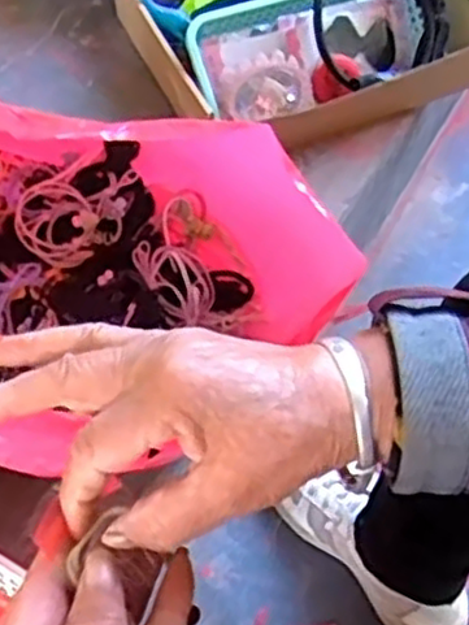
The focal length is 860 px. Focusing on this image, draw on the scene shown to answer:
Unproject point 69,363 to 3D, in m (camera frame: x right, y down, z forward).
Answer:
(-0.064, 0.019, 0.343)

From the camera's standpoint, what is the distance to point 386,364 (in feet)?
1.11

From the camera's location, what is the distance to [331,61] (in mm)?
849

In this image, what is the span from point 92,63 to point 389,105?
331 millimetres

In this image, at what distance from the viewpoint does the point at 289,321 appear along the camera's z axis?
63.5 cm

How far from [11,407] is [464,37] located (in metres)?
0.77

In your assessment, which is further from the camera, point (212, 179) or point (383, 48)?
point (383, 48)

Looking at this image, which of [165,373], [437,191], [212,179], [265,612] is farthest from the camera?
[437,191]

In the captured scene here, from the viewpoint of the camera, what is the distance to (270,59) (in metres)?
0.81

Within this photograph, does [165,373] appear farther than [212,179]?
No

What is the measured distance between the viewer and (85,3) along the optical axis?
996mm

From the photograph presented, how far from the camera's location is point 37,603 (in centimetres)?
32.6

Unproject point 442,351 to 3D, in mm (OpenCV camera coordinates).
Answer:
(82, 15, 335)

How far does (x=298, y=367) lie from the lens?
33.5cm

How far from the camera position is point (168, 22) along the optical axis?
85.8 centimetres

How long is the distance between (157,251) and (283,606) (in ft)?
1.24

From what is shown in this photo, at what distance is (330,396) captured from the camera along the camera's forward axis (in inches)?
12.88

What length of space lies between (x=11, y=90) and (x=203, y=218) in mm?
367

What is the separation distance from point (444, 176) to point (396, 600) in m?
0.57

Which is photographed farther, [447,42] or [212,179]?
[447,42]

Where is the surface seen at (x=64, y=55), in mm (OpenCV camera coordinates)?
(-188, -287, 950)

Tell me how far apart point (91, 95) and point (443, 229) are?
45.8 centimetres

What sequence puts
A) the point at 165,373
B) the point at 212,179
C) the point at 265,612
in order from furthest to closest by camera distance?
the point at 265,612 > the point at 212,179 > the point at 165,373
